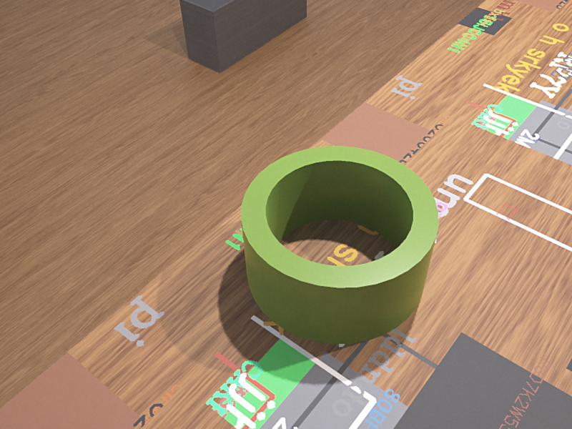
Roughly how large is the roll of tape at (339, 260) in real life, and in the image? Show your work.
Actual size ≈ 11.1 cm
Edge pixels: (339, 146), (339, 343)
Size in pixels = 343 - 146 = 197 px
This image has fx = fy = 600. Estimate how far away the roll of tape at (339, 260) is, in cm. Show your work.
Depth = focal length * actual size / size in pixels = 600 * 11.1 / 197 = 33.8 cm
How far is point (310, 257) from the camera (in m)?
0.350
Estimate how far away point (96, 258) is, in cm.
149.1
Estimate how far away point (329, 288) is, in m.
0.277
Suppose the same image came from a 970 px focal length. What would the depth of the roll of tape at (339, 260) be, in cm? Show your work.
Depth = focal length * actual size / size in pixels = 970 * 11.1 / 197 = 54.7 cm
